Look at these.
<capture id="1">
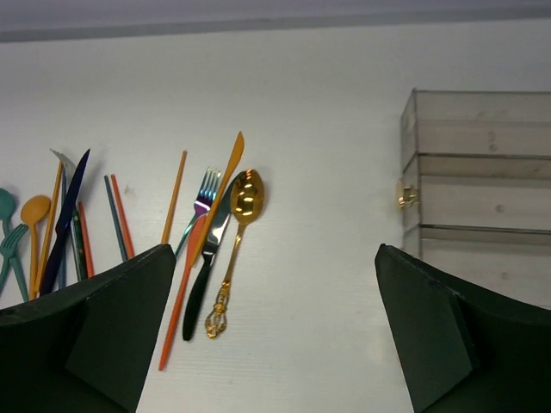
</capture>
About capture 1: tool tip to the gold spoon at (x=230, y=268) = 27 cm.
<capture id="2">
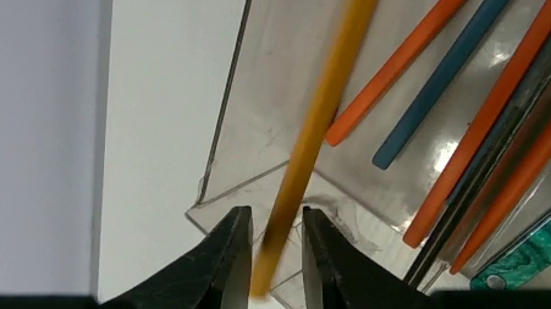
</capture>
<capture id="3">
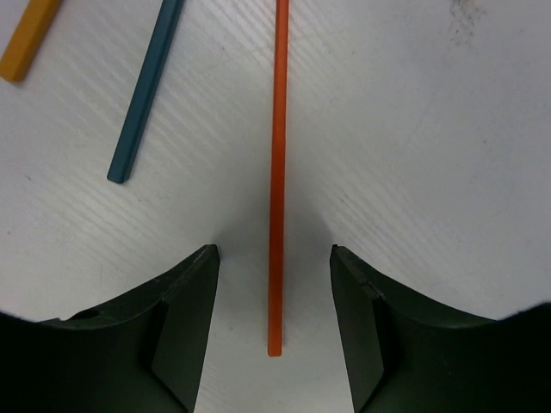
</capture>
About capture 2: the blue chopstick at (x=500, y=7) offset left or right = Right by 7 cm.
